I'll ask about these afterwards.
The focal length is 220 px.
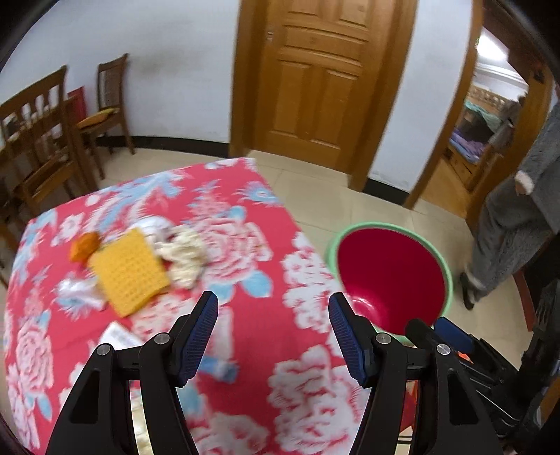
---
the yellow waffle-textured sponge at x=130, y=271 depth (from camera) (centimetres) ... 20
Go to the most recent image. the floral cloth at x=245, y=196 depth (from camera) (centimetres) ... 36
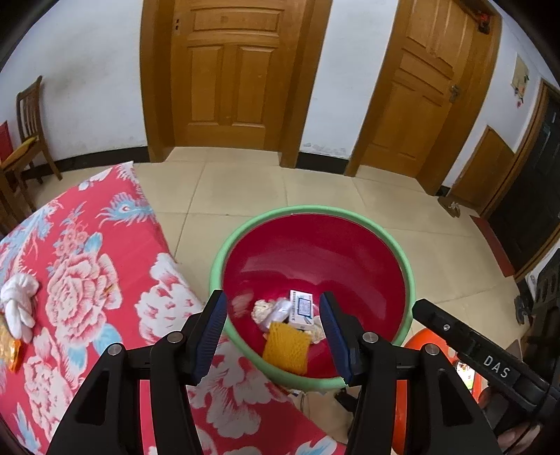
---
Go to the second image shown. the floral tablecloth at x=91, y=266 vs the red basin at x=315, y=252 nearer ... floral tablecloth
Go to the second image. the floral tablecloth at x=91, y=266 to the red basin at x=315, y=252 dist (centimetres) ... 33
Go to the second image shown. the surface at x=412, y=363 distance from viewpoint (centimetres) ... 6
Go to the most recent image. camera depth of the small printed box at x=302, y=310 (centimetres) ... 42
